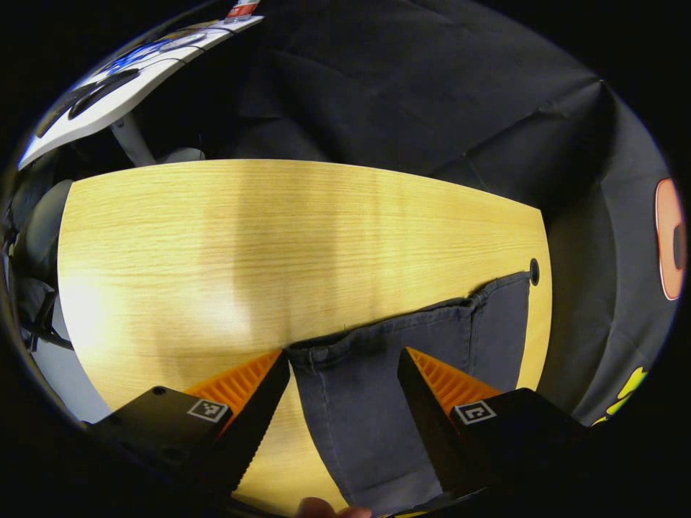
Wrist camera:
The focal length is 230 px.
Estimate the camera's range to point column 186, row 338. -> Approximately 11.7 cm.
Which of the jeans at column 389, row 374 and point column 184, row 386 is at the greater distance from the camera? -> The jeans at column 389, row 374.
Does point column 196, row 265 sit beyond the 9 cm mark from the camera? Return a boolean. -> True
